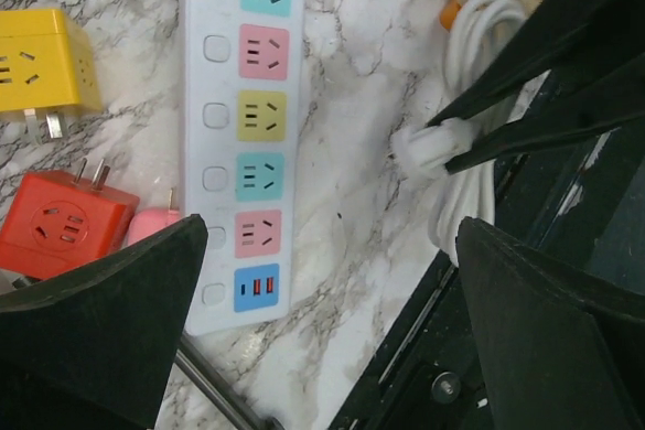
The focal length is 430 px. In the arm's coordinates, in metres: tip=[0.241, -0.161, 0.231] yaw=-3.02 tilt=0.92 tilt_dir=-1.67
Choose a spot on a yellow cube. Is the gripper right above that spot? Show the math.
Yellow cube: at (45, 71)
Where the gripper would land: (278, 203)
Offset right in the picture ≈ -0.142 m
Offset up in the picture ≈ 0.083 m
Picture right, in the arm's axes = (cos(yaw), sin(yaw)) = (cos(-3.02), sin(-3.02)) = (-0.993, -0.121)
Picture up, in the arm's axes = (-sin(yaw), cos(yaw)) = (0.121, -0.993)
Move = offset right × picture right + offset up × picture up = -0.142 × (-0.993, -0.121) + 0.083 × (0.121, -0.993) = (0.151, -0.065) m
New position = tip + move = (0.241, -0.161) + (0.151, -0.065) = (0.392, -0.226) m
Length of the move = √(0.151² + (-0.065)²) = 0.164 m
Lined up (within 0.02 m)? 0.164 ≥ 0.02, so no
